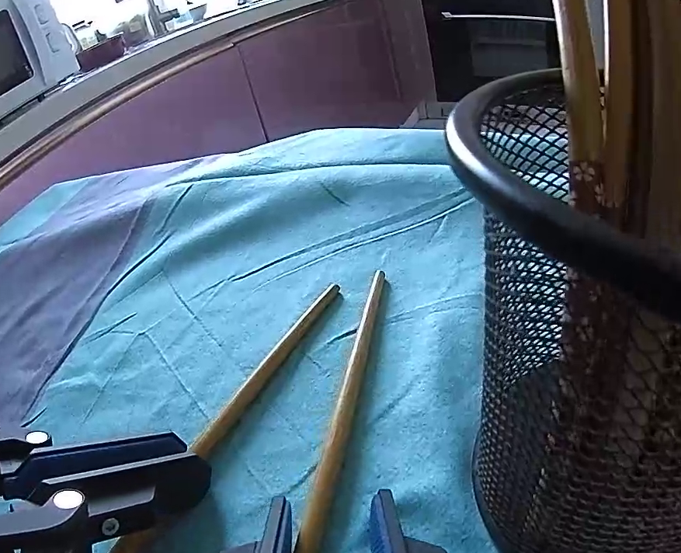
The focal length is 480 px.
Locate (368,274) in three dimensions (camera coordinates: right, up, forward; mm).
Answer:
(12, 1, 200)

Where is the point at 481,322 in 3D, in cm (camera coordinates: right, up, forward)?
(5.0, -1.5, 16.5)

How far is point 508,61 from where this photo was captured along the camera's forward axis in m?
1.980

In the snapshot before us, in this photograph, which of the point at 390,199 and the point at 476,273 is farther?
the point at 390,199

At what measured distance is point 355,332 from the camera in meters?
0.174

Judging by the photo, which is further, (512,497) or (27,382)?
(27,382)

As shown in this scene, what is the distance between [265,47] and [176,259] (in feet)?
3.407

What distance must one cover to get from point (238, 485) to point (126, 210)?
8.54 inches

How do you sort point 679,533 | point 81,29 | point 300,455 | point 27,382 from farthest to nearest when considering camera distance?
point 81,29, point 27,382, point 300,455, point 679,533

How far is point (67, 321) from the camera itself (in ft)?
0.746

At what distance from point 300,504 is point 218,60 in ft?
3.314

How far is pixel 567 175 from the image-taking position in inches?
3.51

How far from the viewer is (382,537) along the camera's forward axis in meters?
0.093

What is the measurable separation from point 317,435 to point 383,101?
1948 mm

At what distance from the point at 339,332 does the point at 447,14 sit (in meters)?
2.185

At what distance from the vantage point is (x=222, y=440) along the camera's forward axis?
0.147 meters

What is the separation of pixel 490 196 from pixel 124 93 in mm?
831

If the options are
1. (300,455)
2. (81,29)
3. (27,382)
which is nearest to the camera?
(300,455)

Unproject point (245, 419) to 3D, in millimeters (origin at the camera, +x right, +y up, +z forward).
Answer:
(-32, -47, 152)

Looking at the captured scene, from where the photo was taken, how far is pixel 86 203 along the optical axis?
369 millimetres

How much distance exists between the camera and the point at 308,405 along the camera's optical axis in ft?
0.498

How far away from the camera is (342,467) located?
0.131 m

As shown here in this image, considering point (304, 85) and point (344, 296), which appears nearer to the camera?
point (344, 296)
